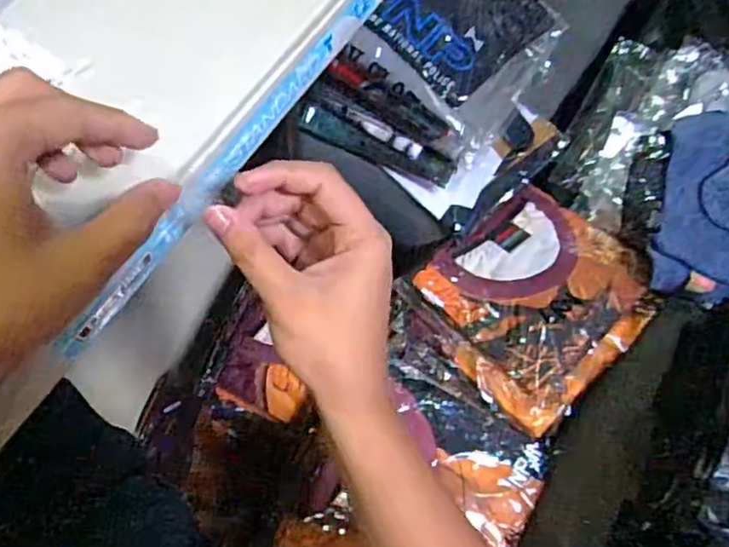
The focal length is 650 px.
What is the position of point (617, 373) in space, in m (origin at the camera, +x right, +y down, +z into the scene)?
(0.265, 0.105, 0.699)

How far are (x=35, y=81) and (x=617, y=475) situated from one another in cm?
57.3

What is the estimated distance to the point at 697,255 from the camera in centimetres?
69.0

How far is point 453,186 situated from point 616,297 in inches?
8.18

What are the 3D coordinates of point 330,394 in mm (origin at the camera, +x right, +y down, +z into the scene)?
(-18, 63, 342)

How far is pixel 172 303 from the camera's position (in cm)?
103.2

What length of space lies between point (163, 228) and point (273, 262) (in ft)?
0.25

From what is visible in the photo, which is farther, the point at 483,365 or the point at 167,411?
the point at 167,411

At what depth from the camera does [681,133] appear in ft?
2.39

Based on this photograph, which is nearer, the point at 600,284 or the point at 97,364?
the point at 600,284

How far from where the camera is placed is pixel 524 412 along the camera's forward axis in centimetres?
66.8

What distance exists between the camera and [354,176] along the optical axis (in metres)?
0.77

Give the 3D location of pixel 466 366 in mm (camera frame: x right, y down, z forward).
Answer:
(107, 99, 697)

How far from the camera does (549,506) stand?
2.169 ft

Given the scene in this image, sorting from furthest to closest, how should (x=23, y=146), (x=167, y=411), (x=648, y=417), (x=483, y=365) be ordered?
(x=167, y=411) > (x=483, y=365) > (x=648, y=417) > (x=23, y=146)

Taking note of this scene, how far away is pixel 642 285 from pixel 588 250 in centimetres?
6.6

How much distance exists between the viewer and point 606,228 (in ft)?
2.50

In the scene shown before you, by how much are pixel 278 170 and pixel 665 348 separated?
0.49 m

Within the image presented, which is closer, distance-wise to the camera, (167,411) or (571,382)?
(571,382)

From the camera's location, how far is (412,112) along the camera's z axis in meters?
0.66

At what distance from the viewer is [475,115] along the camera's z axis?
25.81 inches

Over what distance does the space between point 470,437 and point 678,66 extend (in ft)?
1.62

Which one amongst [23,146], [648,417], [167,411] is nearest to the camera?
[23,146]
